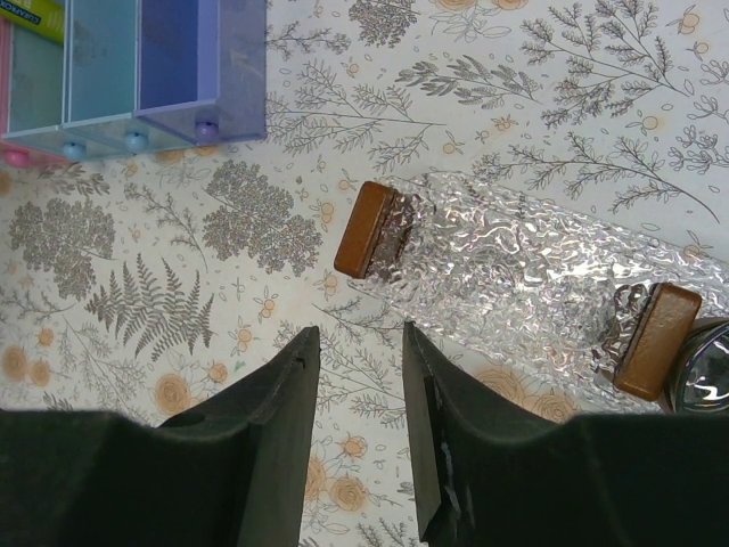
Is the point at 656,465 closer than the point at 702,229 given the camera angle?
Yes

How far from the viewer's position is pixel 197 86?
16.05 inches

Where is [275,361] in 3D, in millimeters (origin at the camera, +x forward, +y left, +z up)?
(110, 22, -20)

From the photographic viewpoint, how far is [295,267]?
37.9cm

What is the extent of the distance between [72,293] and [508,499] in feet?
1.710

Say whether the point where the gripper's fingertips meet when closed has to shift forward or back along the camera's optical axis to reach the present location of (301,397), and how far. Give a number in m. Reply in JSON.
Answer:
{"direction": "back", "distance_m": 0.045}

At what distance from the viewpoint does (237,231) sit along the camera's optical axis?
0.398 metres

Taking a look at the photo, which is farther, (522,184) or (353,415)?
(353,415)

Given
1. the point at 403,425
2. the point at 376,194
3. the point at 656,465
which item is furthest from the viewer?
the point at 403,425

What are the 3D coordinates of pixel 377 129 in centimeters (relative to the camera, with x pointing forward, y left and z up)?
(35.9, -1.0, 12.0)

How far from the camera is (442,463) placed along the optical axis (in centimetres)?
7.3

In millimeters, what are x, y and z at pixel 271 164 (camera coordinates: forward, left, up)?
(389, 81, 99)

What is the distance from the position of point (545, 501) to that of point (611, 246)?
305mm

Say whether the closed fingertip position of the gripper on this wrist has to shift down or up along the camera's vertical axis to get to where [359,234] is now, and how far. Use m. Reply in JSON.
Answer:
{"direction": "up", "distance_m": 0.046}

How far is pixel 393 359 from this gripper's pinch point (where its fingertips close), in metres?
0.206

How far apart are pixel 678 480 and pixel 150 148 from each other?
458mm

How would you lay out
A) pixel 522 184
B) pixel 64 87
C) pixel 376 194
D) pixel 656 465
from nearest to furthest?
pixel 656 465
pixel 376 194
pixel 522 184
pixel 64 87

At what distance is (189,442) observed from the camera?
44 millimetres

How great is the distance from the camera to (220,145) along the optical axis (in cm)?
40.7

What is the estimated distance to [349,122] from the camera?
0.367 meters

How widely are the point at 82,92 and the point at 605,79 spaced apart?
41.6 cm

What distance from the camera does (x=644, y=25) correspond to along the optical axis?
0.985 feet

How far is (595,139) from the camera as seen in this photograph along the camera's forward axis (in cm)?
30.8

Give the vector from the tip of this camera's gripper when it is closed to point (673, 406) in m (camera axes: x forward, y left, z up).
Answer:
(0.057, -0.145, -0.040)

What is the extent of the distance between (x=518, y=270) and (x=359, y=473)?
201 mm

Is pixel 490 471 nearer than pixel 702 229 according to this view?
Yes

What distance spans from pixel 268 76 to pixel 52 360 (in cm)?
36.7
